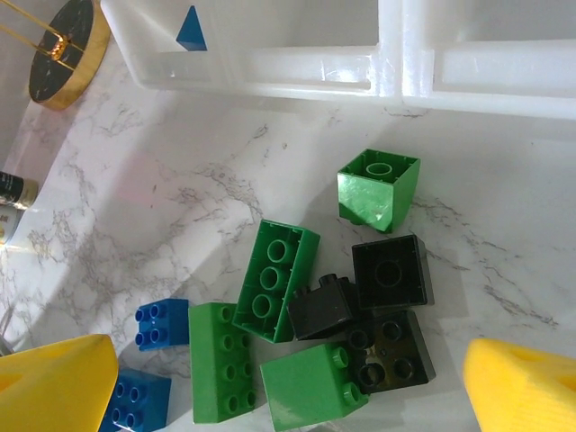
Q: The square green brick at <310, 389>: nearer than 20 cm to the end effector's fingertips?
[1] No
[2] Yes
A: 2
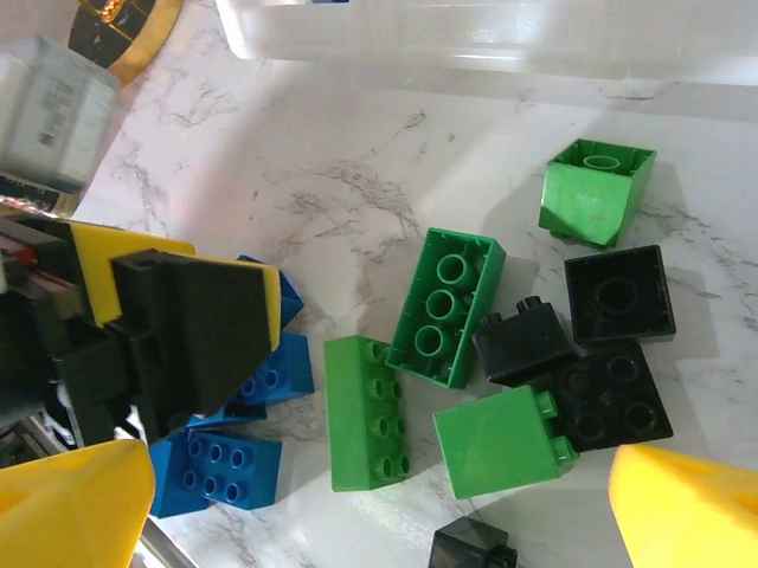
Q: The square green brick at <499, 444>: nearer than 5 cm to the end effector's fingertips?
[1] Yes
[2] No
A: 2
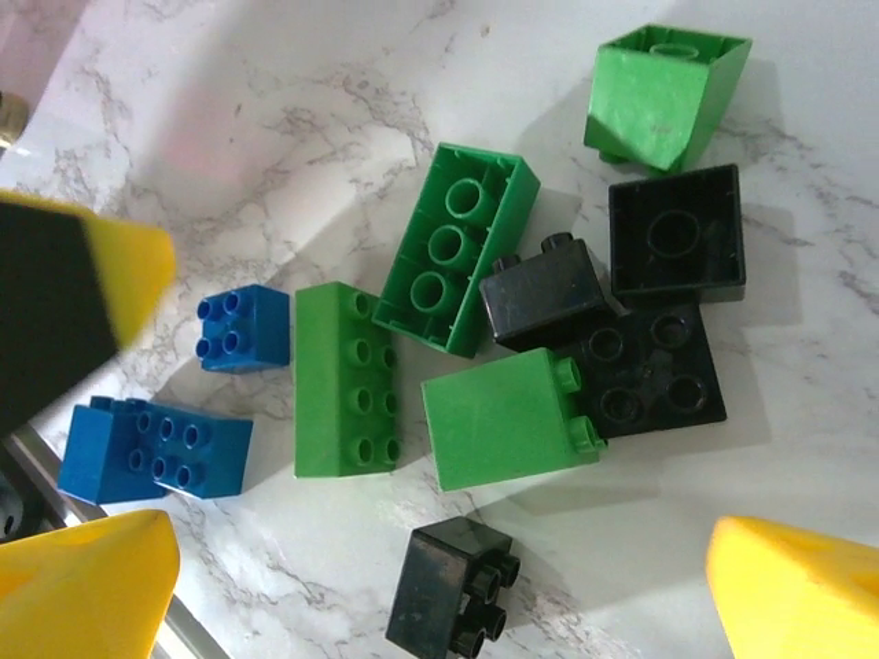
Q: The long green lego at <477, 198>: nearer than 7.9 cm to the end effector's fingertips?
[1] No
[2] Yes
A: 1
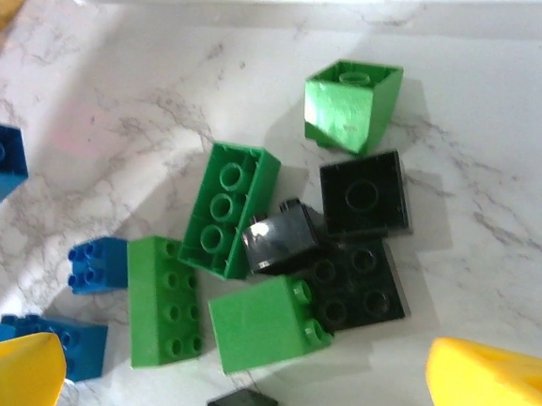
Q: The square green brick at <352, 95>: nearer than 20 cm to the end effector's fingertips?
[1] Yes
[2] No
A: 1
